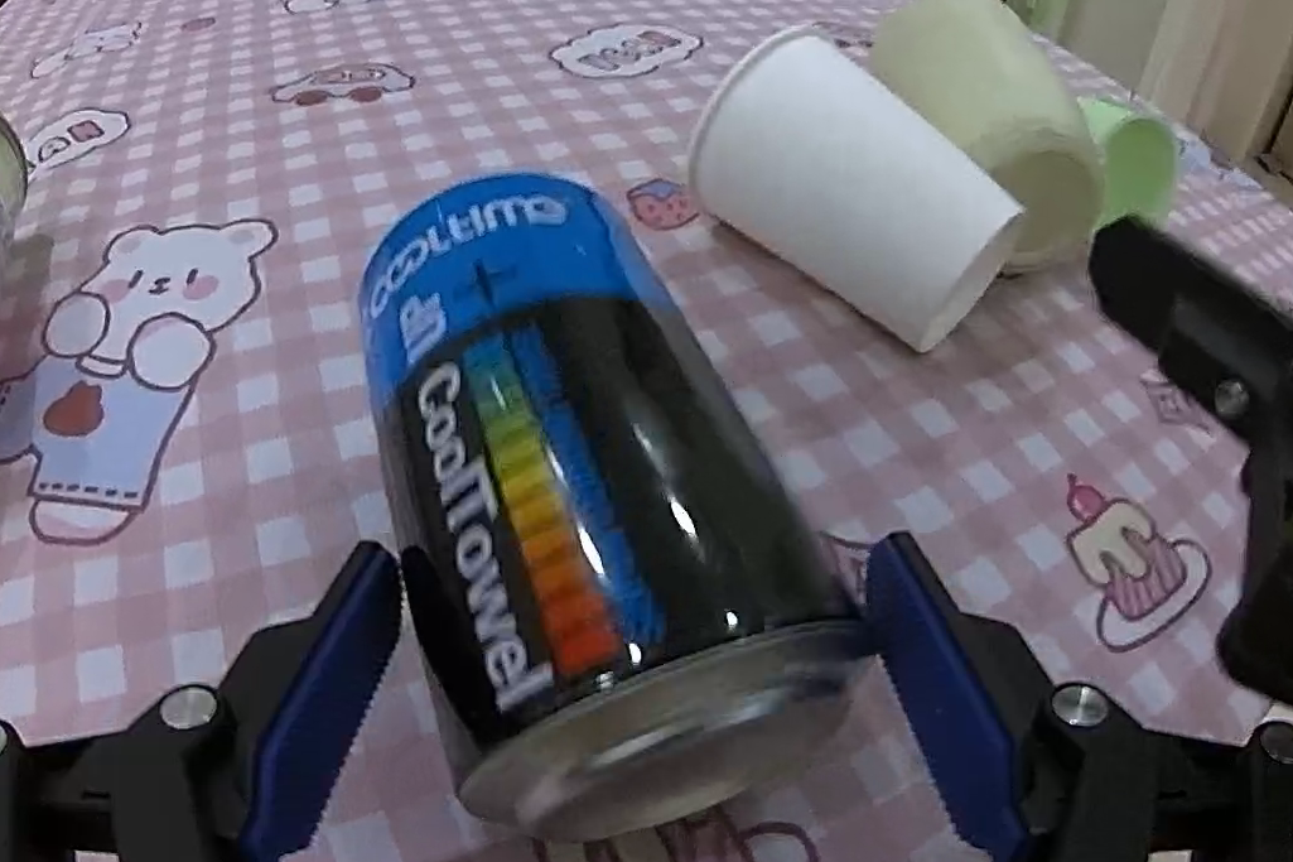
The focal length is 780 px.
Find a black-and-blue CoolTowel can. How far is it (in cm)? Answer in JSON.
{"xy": [633, 621], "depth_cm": 8.6}
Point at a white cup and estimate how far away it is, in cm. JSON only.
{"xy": [801, 154], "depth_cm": 21.0}
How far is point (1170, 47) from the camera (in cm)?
165.0
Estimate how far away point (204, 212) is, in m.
0.250
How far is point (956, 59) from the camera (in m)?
0.249
